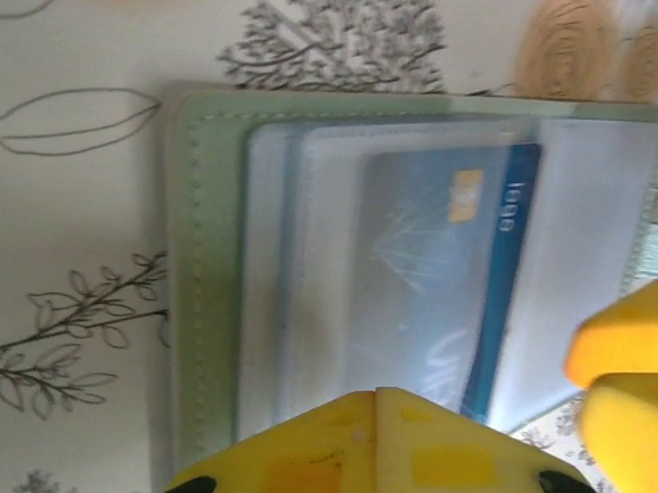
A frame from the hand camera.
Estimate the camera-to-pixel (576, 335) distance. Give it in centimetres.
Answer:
That's 12.1cm.
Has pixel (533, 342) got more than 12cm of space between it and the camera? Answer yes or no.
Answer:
yes
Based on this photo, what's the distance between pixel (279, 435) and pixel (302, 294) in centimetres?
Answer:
~2.7cm
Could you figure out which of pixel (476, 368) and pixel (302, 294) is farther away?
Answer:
That would be pixel (476, 368).
